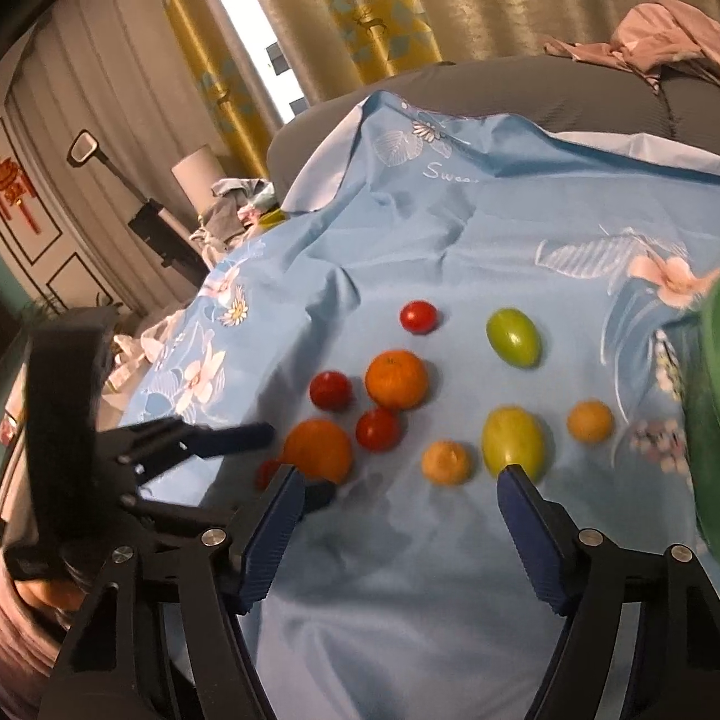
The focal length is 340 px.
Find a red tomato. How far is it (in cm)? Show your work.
Location: (379, 431)
Opposite edges: (357, 441), (398, 421)
Apparent size = √((398 - 357)² + (441 - 421)²) = 46 px
Real size ≈ 2.9 cm
Distance = focal length · real size / apparent size = 340 · 2.9 / 46 = 21.4 cm
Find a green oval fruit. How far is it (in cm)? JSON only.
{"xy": [514, 338], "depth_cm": 21.1}
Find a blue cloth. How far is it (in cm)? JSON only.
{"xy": [400, 606], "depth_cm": 14.1}
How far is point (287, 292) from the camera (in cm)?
34.8
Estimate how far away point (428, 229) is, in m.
0.33
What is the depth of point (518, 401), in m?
0.21
